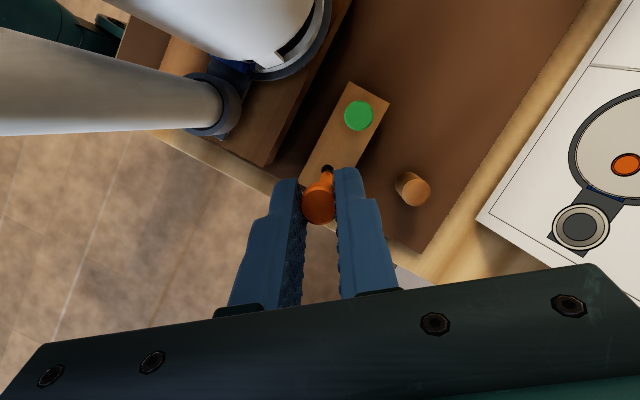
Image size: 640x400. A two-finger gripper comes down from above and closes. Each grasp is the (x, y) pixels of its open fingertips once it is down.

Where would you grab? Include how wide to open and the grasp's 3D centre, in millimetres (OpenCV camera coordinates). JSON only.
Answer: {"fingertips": [[388, 204], [429, 165]], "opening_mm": 41, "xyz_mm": [66, -11, 257]}

